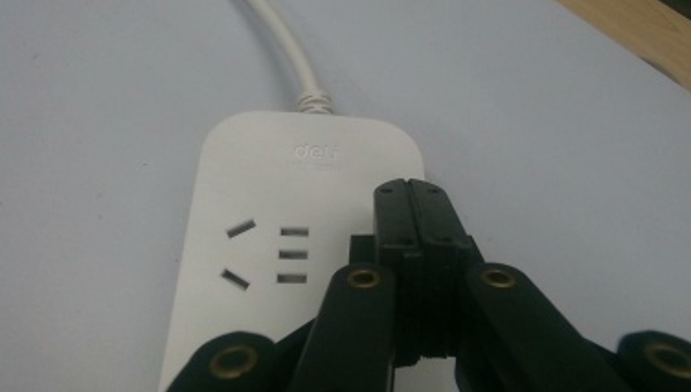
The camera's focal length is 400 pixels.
How far does the camera sit from the power strip at <265, 243>? Report lengths in m.

Roughly 0.114 meters.

What's the depth of point <655, 34> in this frame? Report lengths in m.

Approximately 0.246 meters.

Is point <6, 155> nearer the camera than point <37, 354> is?

No.

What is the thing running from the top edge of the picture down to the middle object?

A white cable

Which is nearest the camera out of point <245, 236> and point <583, 91>?

Point <245, 236> is in front.

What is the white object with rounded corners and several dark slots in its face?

It is a power strip.

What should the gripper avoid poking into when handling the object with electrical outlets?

The socket slots

